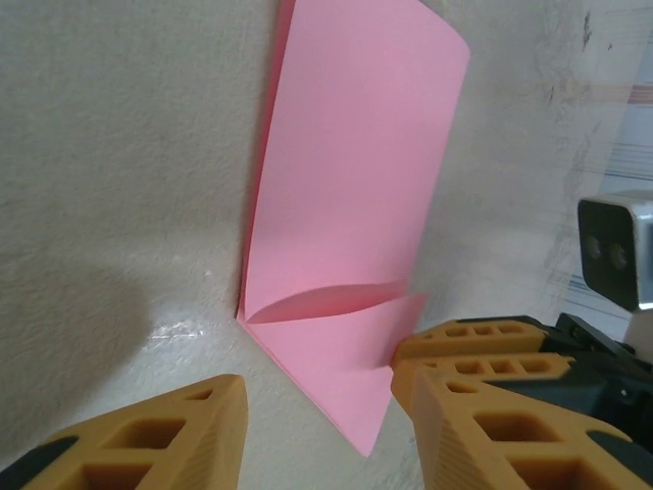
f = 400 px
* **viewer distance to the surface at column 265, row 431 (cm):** 14.3
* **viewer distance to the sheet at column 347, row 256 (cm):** 15.0
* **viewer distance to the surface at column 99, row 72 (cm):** 7.4
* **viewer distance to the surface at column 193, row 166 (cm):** 9.4
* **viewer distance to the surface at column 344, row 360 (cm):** 16.7
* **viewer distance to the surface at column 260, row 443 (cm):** 14.2
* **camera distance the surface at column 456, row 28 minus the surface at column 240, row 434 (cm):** 7.5
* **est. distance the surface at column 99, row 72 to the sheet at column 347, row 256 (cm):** 9.9
